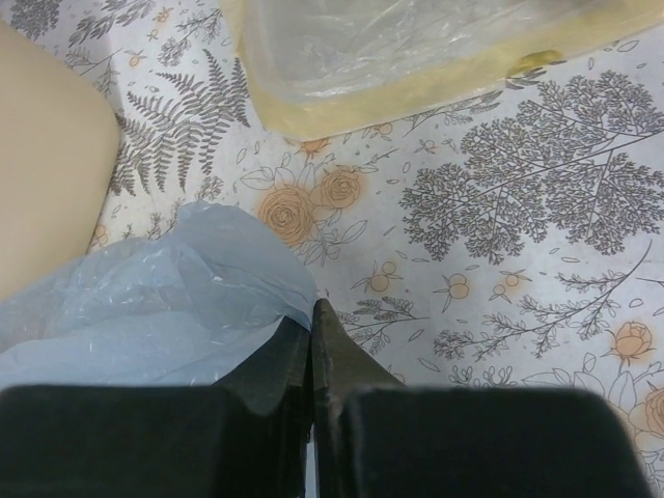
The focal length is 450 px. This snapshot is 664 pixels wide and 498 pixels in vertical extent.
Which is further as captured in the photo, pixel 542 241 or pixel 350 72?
pixel 350 72

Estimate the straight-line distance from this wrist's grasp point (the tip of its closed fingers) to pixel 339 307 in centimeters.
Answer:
13.9

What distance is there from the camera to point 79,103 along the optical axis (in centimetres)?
29.8

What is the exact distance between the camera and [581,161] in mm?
263

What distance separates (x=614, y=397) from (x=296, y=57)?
281 millimetres

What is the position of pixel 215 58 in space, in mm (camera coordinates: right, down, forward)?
(-88, -144, 335)

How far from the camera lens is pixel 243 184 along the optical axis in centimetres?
31.5

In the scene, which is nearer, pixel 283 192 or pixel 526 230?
pixel 526 230

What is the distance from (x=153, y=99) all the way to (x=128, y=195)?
0.256 feet

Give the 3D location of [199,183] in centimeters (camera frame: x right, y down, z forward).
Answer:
(-9.7, -4.8, 32.4)

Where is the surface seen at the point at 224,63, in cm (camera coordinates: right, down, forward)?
(-8.0, -13.8, 33.3)

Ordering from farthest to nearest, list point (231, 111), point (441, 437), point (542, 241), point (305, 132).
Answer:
point (231, 111)
point (305, 132)
point (542, 241)
point (441, 437)

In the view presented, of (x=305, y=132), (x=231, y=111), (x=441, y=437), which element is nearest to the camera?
(x=441, y=437)

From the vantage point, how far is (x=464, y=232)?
0.899 feet

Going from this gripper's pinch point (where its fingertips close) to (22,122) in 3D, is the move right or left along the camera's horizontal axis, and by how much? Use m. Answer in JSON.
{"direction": "left", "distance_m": 0.176}

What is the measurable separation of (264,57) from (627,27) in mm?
221

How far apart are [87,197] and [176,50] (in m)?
0.133

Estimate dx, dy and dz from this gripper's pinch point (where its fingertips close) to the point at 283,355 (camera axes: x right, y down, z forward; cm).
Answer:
(-0.4, 0.2, -5.5)

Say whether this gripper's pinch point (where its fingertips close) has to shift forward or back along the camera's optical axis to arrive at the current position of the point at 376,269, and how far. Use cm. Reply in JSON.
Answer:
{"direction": "forward", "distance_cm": 13.5}

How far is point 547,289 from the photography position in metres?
0.258

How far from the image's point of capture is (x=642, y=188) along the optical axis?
253 millimetres

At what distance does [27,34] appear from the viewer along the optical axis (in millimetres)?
389

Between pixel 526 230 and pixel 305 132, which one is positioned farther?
pixel 305 132

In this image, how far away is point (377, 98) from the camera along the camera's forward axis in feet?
0.970

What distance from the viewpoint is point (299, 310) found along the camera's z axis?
131 mm

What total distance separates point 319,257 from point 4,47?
21.6cm
